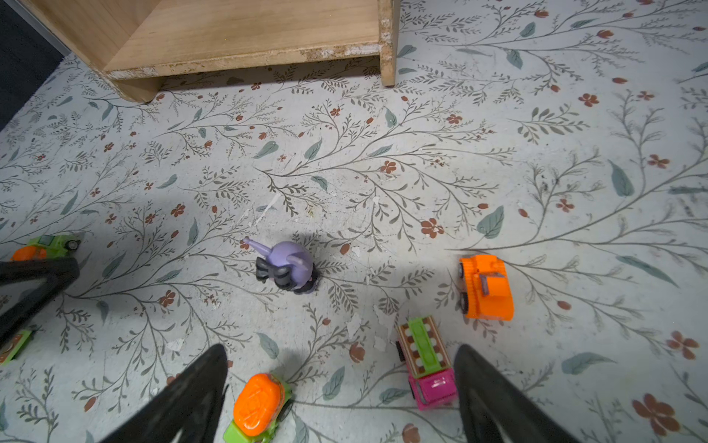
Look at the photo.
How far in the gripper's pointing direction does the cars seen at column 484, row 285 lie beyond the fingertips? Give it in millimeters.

67 mm

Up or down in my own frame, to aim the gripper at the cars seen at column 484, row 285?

down

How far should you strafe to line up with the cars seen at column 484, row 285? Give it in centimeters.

9.9 cm to the right

